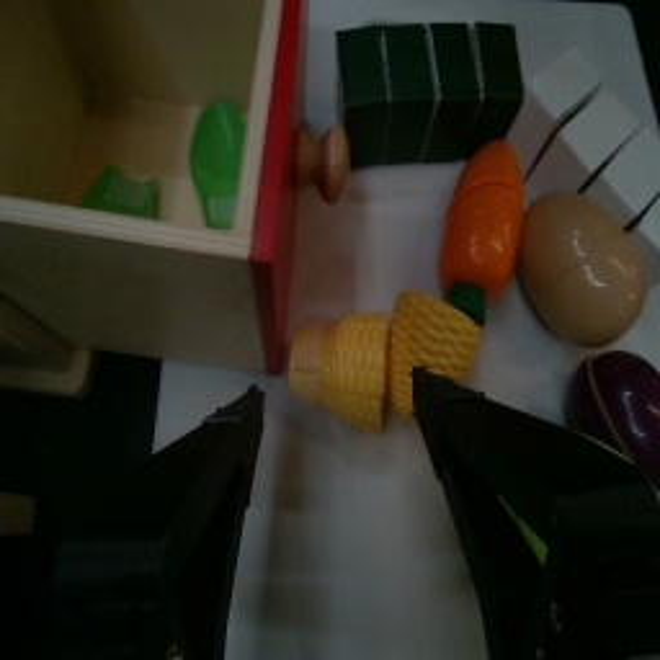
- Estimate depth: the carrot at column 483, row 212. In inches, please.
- 6.8 in
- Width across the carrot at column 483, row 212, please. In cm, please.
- 3.0 cm
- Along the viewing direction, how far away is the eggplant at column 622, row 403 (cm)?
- 15.3 cm
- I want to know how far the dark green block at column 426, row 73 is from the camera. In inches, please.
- 7.2 in
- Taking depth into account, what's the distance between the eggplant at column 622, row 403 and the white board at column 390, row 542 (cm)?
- 9.9 cm
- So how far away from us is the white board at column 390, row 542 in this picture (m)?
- 0.167 m
